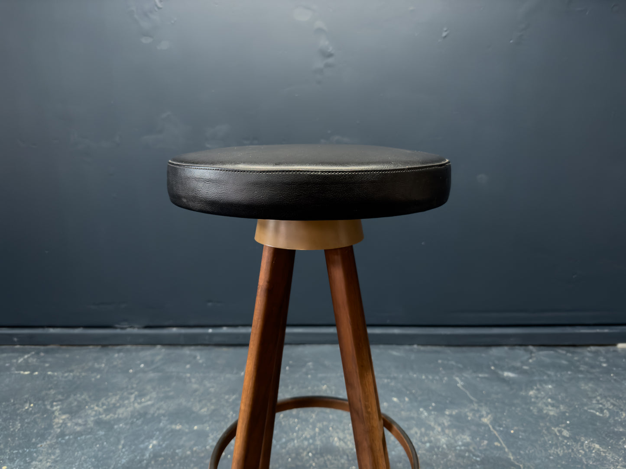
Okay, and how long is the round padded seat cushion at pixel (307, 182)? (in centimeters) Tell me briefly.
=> Probably 36.0 centimeters.
